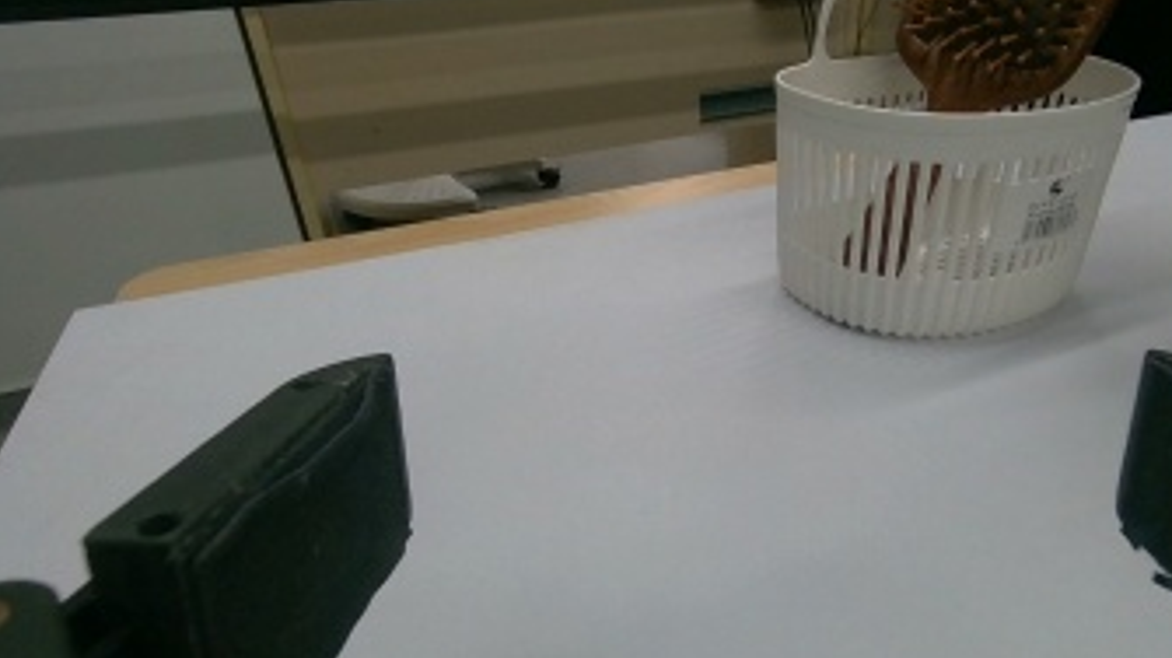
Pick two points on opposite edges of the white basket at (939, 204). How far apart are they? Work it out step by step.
Actual size ≈ 13.9 cm
Opposite edges: (779, 94), (1099, 197)
Size in pixels = √((1099 − 779)² + (197 − 94)²) = 336 px
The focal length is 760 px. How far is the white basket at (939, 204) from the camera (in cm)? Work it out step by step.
Distance = focal length × actual size / size in pixels = 760 × 13.9 / 336 = 31.4 cm
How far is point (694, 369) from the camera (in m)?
0.317
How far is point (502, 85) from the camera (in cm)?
140.0
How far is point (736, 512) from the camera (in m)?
0.244
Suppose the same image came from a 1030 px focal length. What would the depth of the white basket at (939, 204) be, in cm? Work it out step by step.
Distance = focal length × actual size / size in pixels = 1030 × 13.9 / 336 = 42.6 cm
